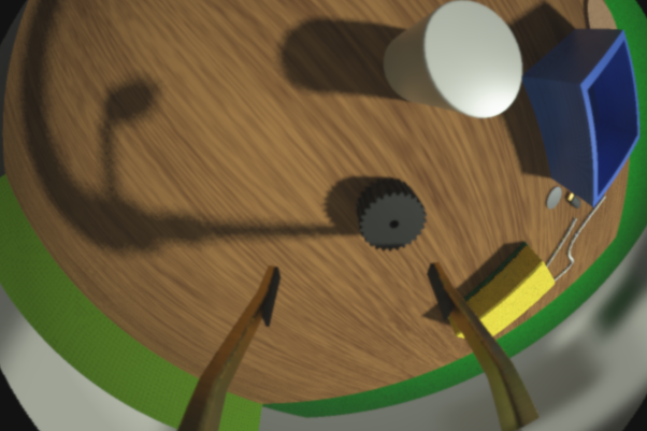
[request] How far is the sponge from the tool's pointing line, up or down, in the wrist camera image?
[a] down by 2 inches
[b] up by 2 inches
[reply] a
[request] How far is the cylinder from the tool's pointing line, up or down, in the wrist camera image?
[a] down by 4 inches
[b] up by 4 inches
[reply] b
[request] How far is the gear from the tool's pointing line, up or down, in the wrist camera image?
[a] up by 1 inch
[b] down by 1 inch
[reply] a
[request] How far is the spot at pixel (328, 1) from the tool's pointing line, up or down, in the wrist camera image?
[a] down by 6 inches
[b] up by 6 inches
[reply] b
[request] How far is the spot at pixel (153, 81) from the tool's pointing line, up or down, in the wrist camera image?
[a] up by 4 inches
[b] down by 4 inches
[reply] a
[request] Looking at this frame, how far are the fingertips from the plug?
[a] 5 inches
[b] 3 inches
[c] 9 inches
[d] 2 inches
[reply] c
[request] Current distance from fingertips to the coin at pixel (554, 197)?
[a] 2 inches
[b] 4 inches
[c] 8 inches
[reply] c
